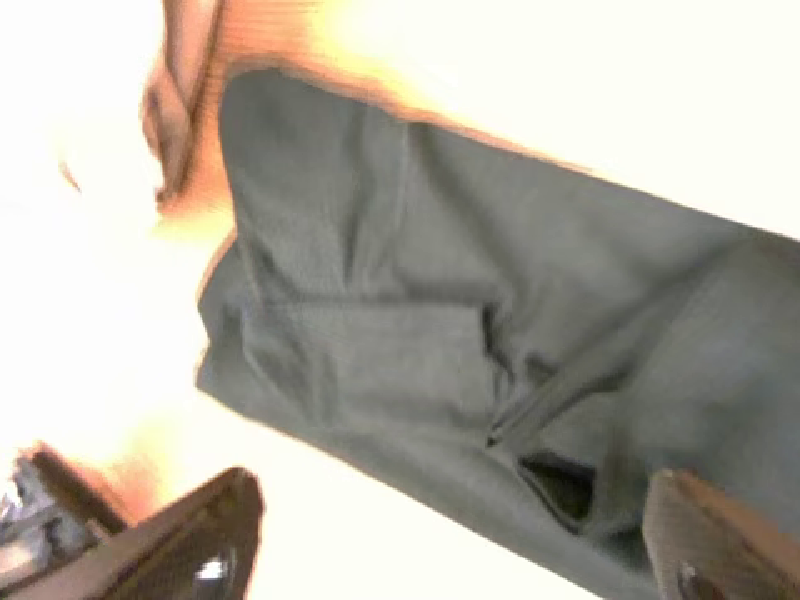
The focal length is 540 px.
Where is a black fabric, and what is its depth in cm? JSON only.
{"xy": [522, 334], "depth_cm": 25.5}
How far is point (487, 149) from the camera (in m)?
0.28
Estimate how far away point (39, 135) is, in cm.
34.1
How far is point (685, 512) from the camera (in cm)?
8.1
